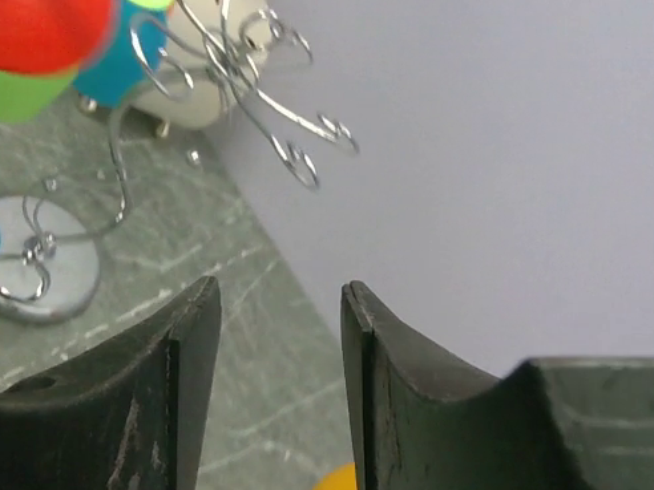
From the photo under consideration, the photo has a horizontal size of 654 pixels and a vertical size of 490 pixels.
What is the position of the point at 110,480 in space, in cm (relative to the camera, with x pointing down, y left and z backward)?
(2.9, 2.6, -6.3)

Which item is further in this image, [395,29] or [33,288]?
[395,29]

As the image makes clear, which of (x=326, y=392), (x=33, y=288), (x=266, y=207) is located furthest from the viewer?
(x=266, y=207)

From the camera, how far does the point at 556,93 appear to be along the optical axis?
2.198ft

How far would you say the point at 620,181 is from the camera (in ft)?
2.19

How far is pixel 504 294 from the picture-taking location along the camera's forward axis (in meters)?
0.77

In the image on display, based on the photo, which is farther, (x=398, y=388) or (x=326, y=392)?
(x=326, y=392)

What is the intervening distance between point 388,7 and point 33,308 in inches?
23.18

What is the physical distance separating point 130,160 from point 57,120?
11.0 centimetres

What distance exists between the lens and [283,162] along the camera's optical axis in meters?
0.86

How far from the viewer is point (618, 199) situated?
2.216 feet

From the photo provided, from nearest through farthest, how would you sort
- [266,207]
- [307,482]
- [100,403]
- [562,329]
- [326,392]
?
[100,403] → [307,482] → [562,329] → [326,392] → [266,207]

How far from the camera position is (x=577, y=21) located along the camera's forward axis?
639mm

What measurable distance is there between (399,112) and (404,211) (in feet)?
0.49

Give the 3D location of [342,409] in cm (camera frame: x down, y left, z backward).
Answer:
(25.6, -2.3, -82.6)

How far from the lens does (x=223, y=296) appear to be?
738mm

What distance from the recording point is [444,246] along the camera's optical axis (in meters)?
0.78

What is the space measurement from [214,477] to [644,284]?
58.0 cm

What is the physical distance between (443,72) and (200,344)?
683 mm

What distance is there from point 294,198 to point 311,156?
0.258 ft

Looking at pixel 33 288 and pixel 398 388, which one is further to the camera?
pixel 33 288

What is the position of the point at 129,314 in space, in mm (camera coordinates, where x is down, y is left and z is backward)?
(80, 229, -596)

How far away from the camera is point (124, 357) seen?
0.09 m
